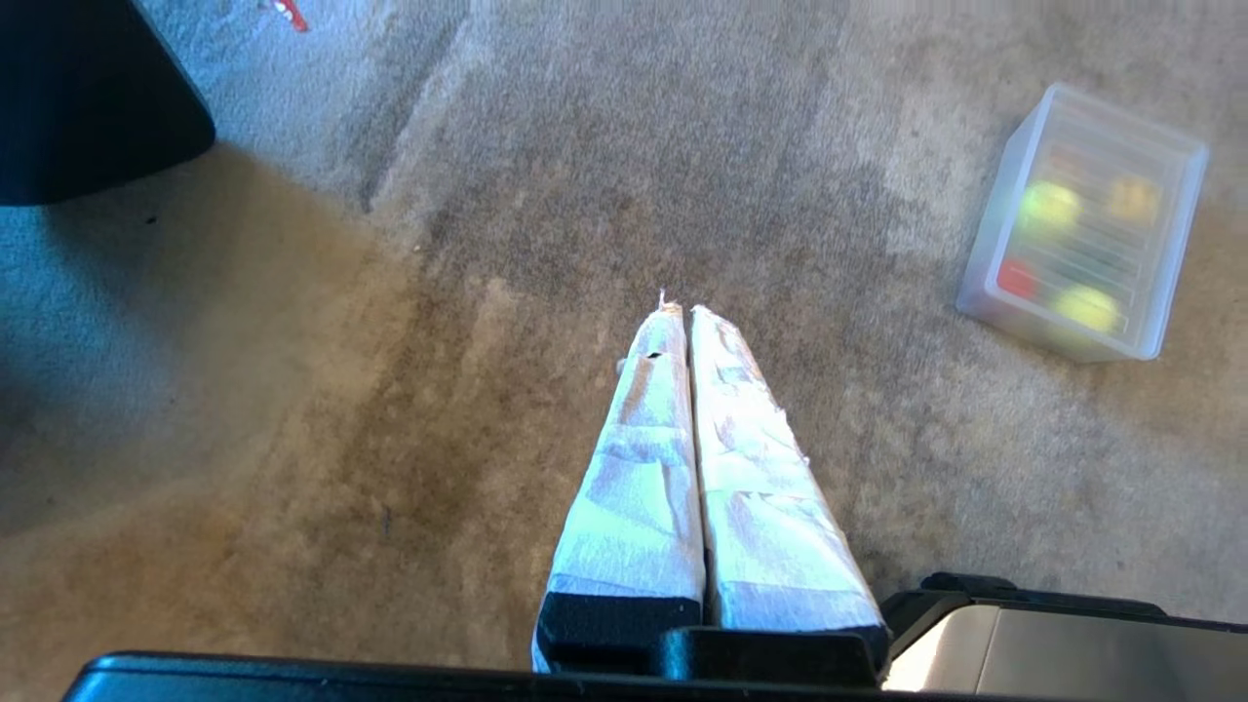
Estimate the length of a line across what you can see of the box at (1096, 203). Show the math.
True size ~ 27.5 cm
Opposite edges: (1050, 347), (1127, 111)
Size in the image = sqrt((1127 - 1050)**2 + (347 - 111)**2) = 248 px
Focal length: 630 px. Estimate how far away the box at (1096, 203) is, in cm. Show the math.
Depth = focal length * true size / size in the image = 630 * 27.5 / 248 = 69.9 cm
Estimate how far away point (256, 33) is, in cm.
73.6
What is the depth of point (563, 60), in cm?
74.4
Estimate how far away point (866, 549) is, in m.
0.64
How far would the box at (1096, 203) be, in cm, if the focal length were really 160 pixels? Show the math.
Depth = focal length * true size / size in the image = 160 * 27.5 / 248 = 17.7 cm
